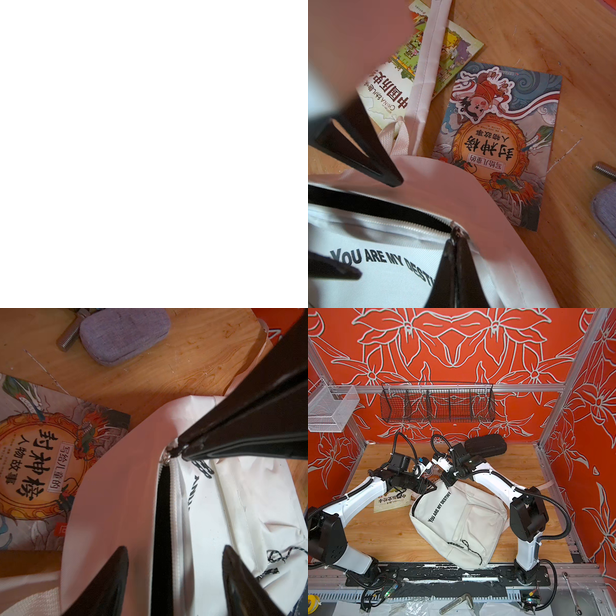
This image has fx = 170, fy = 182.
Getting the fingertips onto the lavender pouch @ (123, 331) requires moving 70 mm to the left, 126 mm up and 239 mm forward.
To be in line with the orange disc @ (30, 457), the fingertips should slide 160 mm to the left.
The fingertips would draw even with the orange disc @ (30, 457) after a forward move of 114 mm.
